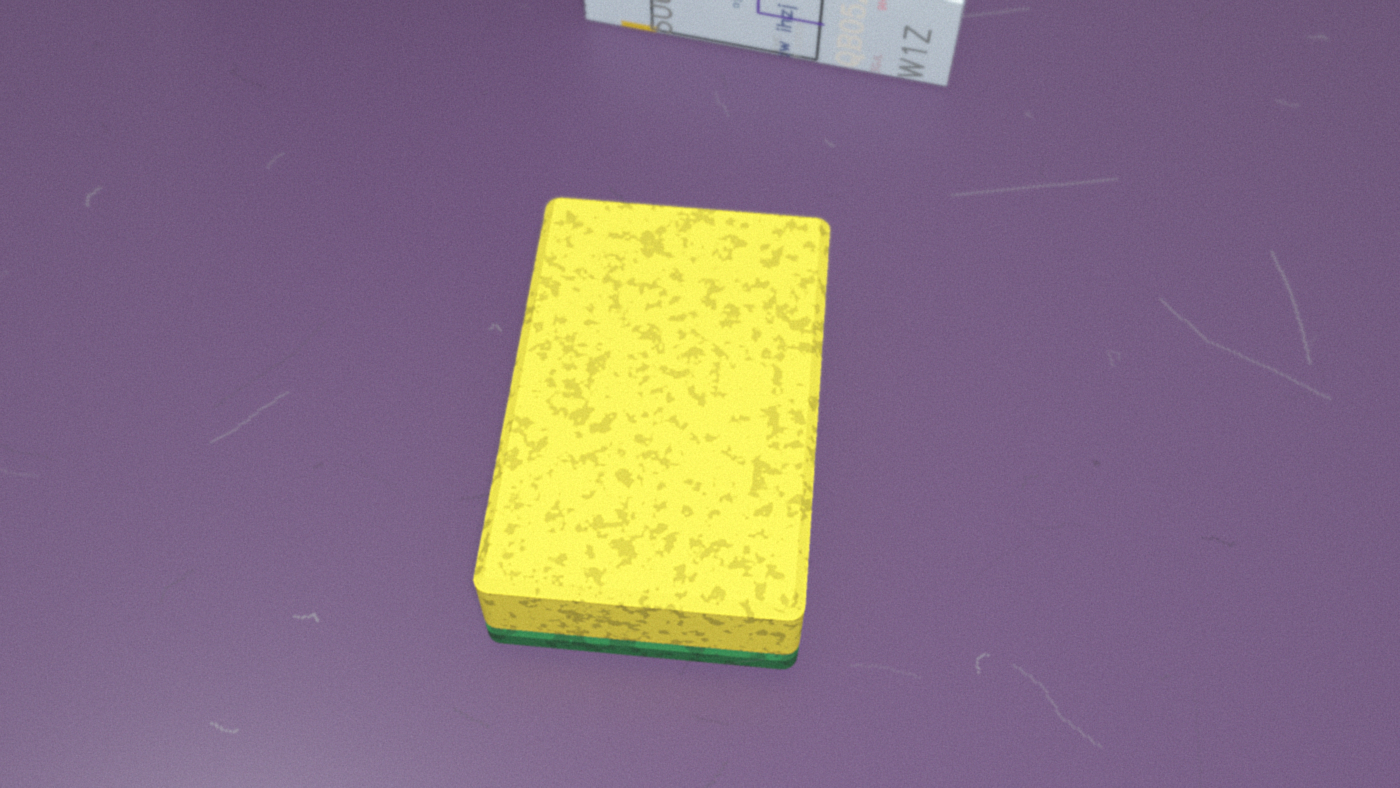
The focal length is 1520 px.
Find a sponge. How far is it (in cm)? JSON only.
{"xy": [660, 437], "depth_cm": 27.6}
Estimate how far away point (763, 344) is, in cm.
28.7
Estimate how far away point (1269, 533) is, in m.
0.294
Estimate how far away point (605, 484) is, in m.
0.270
